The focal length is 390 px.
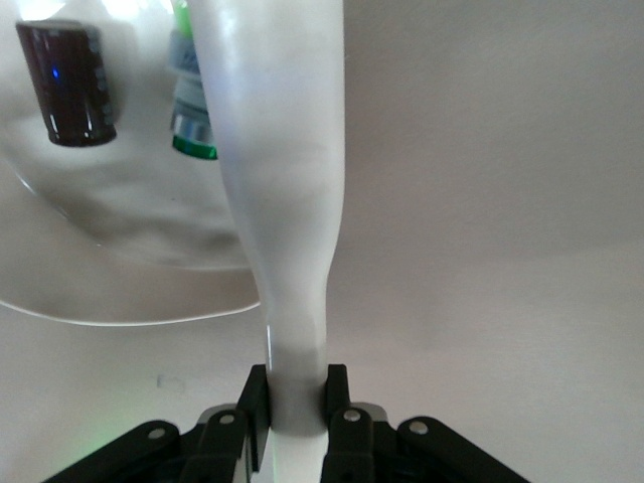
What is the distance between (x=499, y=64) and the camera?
0.177m

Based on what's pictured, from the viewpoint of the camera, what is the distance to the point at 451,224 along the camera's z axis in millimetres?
225

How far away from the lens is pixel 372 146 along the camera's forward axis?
204 mm

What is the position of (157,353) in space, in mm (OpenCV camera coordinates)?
(-136, 90, 316)

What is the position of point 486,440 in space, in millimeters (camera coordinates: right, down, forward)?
(140, 170, 333)

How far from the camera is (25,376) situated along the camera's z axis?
35.5cm

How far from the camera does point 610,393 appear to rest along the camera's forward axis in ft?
0.941

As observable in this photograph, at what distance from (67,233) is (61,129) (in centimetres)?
8.5

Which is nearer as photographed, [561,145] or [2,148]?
[561,145]

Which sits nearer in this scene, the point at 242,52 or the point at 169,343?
the point at 242,52

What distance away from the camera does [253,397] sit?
0.131 meters

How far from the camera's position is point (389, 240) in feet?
0.771

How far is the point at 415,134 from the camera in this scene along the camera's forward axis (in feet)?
0.651

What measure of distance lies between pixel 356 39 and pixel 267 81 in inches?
3.60

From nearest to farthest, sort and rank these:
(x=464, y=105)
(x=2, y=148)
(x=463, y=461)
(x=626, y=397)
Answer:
1. (x=463, y=461)
2. (x=464, y=105)
3. (x=2, y=148)
4. (x=626, y=397)

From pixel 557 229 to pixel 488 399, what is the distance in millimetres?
157

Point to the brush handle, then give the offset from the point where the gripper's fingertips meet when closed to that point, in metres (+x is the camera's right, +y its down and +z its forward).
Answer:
(300, 397), offset (0.002, -0.003, -0.022)

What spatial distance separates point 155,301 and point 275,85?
18.4 centimetres
